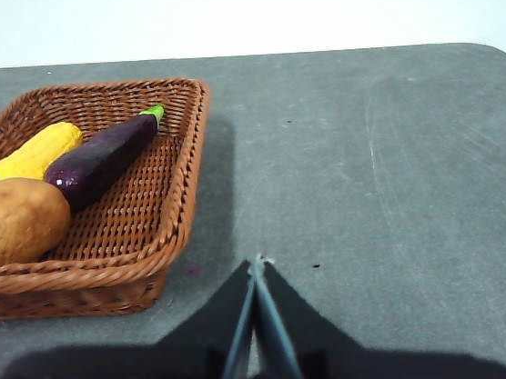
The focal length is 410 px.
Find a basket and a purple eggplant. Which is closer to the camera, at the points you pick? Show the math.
Basket: pixel (108, 267), depth ≈ 21.1 cm
Purple eggplant: pixel (84, 173), depth ≈ 31.4 cm
Compare the depths: 21.1 < 31.4
Answer: basket
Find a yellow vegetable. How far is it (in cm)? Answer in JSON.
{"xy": [62, 136], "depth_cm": 37.0}
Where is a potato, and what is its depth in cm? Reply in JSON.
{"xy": [17, 218], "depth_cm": 25.3}
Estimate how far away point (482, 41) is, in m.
0.70
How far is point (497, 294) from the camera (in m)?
0.27
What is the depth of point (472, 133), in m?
0.45
